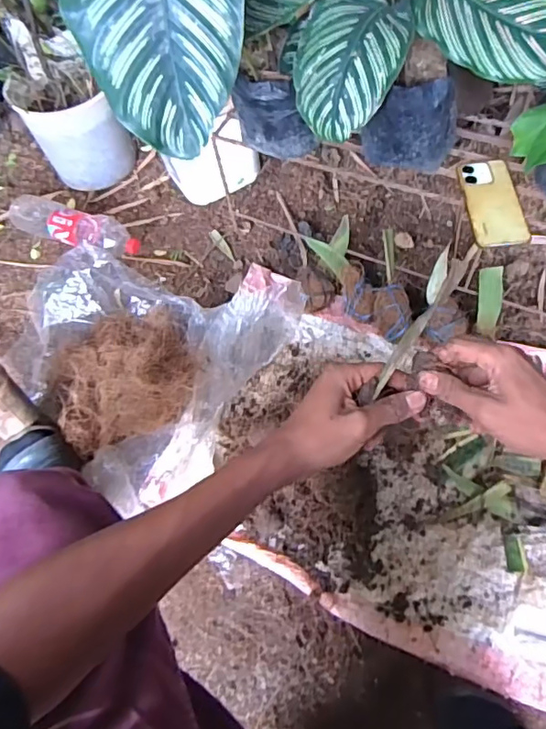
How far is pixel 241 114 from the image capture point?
836 millimetres

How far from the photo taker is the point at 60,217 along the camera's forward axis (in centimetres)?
117.8

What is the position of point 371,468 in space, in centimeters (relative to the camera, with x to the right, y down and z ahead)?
(16.2, 16.0, 89.6)

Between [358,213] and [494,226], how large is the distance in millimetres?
454

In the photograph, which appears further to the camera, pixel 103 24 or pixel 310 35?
pixel 310 35

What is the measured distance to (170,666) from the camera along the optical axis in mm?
455

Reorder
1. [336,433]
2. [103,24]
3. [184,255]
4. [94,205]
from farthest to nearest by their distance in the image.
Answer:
1. [94,205]
2. [184,255]
3. [103,24]
4. [336,433]

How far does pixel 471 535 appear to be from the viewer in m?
0.838

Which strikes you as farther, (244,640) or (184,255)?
(184,255)

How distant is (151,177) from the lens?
1.344m

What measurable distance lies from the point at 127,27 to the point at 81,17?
4.3cm

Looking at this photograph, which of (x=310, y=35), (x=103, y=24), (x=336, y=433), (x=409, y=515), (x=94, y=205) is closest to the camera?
(x=336, y=433)

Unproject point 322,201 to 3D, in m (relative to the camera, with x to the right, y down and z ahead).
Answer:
(0.116, -0.386, 1.208)

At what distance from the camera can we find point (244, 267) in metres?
1.143

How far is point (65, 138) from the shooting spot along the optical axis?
48.59 inches

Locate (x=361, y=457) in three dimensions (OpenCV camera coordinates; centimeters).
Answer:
(14.6, 14.3, 89.7)

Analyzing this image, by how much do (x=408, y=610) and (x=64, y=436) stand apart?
1.938 feet

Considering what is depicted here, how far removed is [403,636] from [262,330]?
469 millimetres

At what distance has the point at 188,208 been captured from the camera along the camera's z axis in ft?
4.110

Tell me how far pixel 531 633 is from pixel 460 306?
49.5 centimetres

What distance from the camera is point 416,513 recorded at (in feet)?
2.825

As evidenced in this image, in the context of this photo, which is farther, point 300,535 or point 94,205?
point 94,205

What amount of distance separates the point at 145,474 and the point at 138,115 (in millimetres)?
557
